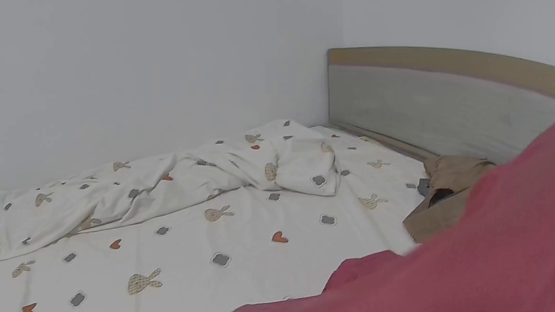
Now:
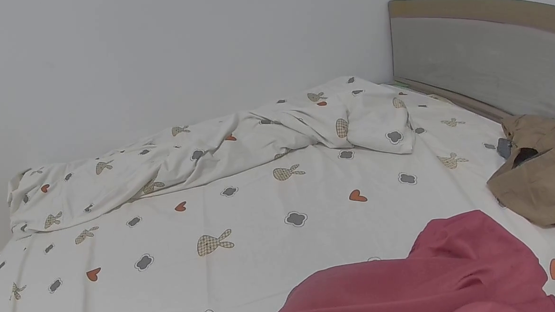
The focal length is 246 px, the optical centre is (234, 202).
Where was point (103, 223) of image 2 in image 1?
[40, 257]
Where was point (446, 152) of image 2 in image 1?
[367, 193]
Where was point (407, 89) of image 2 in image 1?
[340, 131]
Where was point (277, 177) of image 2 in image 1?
[207, 218]
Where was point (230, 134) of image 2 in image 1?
[167, 174]
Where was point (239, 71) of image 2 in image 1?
[182, 111]
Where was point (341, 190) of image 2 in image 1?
[265, 231]
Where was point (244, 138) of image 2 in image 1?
[180, 178]
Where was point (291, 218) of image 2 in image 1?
[217, 258]
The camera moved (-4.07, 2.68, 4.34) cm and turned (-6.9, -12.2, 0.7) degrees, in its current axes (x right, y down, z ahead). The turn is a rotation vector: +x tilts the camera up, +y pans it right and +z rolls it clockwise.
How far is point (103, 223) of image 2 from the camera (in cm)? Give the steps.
Match in image 1: (40, 257)
Lens distortion: too large to triangulate
Estimated depth ≈ 69.8 cm
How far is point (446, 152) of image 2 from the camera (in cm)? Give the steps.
Match in image 1: (367, 193)
Lens distortion: too large to triangulate
Estimated depth ≈ 52.2 cm
